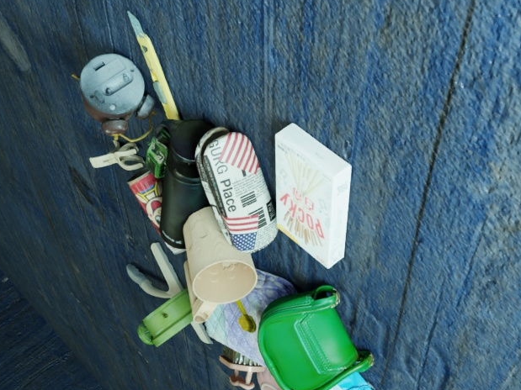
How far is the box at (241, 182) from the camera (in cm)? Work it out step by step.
Edge pixels: (214, 128), (258, 251)
Real size ~ 15.4 cm
Size in the image = sqrt((258 - 214)**2 + (251 - 128)**2) = 131 px
Focal length ~ 770 px
Depth = focal length * real size / size in the image = 770 * 15.4 / 131 = 90.5 cm
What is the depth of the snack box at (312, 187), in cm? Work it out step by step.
Edge pixels: (290, 123), (329, 268)
Real size ~ 15.9 cm
Size in the image = sqrt((329 - 290)**2 + (268 - 123)**2) = 150 px
Depth = focal length * real size / size in the image = 770 * 15.9 / 150 = 81.6 cm
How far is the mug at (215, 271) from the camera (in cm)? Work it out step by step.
Edge pixels: (196, 211), (211, 315)
Real size ~ 13.9 cm
Size in the image = sqrt((211 - 196)**2 + (315 - 211)**2) = 105 px
Depth = focal length * real size / size in the image = 770 * 13.9 / 105 = 101.9 cm
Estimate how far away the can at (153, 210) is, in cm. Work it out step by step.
Edge pixels: (138, 175), (185, 250)
Real size ~ 13.5 cm
Size in the image = sqrt((185 - 138)**2 + (250 - 175)**2) = 89 px
Depth = focal length * real size / size in the image = 770 * 13.5 / 89 = 116.8 cm
